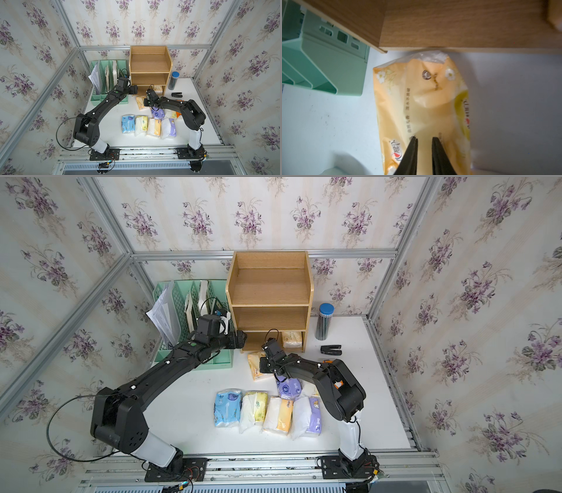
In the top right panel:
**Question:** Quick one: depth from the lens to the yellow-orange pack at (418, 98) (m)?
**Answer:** Its depth is about 0.096 meters.

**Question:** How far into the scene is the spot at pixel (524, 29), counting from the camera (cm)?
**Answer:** Looks like 9.8 centimeters.

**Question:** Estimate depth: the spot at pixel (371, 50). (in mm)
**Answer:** I'd estimate 193 millimeters.

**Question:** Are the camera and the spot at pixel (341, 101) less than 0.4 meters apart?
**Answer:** yes

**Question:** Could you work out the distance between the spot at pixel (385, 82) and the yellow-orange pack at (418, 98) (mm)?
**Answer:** The distance is about 44 millimeters.

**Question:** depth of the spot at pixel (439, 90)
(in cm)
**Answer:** Around 9.5 centimeters.

